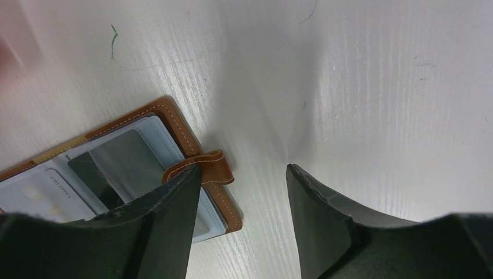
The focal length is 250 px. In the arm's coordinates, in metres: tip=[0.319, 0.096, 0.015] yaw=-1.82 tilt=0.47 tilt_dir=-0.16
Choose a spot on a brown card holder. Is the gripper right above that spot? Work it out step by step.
Brown card holder: pixel (216, 171)
Spot straight below the gripper: (243, 162)
Gap right in the image ≈ -0.016 m
Gap up in the image ≈ -0.002 m
Image right, in the arm's axes = (cos(yaw), sin(yaw)) = (cos(-1.82), sin(-1.82)) = (-0.247, -0.969)
Image up, in the arm's axes = (-sin(yaw), cos(yaw)) = (0.969, -0.247)
Move = gap right × image right + gap up × image up = -0.016 × (-0.247, -0.969) + (-0.002) × (0.969, -0.247) = (0.002, 0.016) m
New position = tip + move = (0.319, 0.096) + (0.002, 0.016) = (0.321, 0.112) m
Distance to move = √(0.002² + 0.016²) = 0.016 m
Lined up (within 0.02 m)? 0.016 < 0.02, so yes
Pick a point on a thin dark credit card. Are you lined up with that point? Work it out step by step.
Thin dark credit card: pixel (82, 165)
Spot straight below the gripper: (243, 162)
Gap right in the image ≈ -0.097 m
Gap up in the image ≈ 0.000 m
Image right, in the arm's axes = (cos(yaw), sin(yaw)) = (cos(-1.82), sin(-1.82)) = (-0.247, -0.969)
Image up, in the arm's axes = (-sin(yaw), cos(yaw)) = (0.969, -0.247)
Move = gap right × image right + gap up × image up = -0.097 × (-0.247, -0.969) + 0.000 × (0.969, -0.247) = (0.024, 0.094) m
New position = tip + move = (0.319, 0.096) + (0.024, 0.094) = (0.343, 0.190) m
Distance to move = √(0.024² + 0.094²) = 0.097 m
Lined up (within 0.02 m)? 0.097 ≥ 0.02, so no
